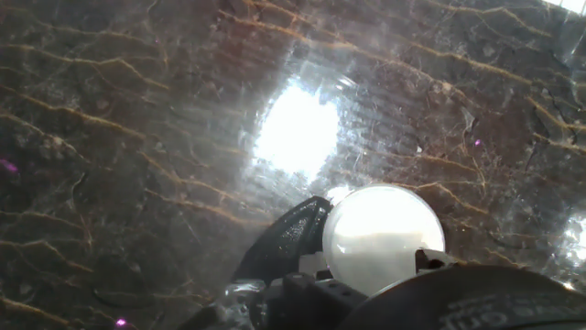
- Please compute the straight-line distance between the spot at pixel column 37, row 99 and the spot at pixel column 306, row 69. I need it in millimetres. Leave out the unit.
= 203
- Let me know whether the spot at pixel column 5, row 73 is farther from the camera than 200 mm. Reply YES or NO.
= YES
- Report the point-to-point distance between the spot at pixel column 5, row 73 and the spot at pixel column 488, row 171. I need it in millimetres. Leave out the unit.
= 372
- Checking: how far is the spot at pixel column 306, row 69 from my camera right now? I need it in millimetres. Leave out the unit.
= 317
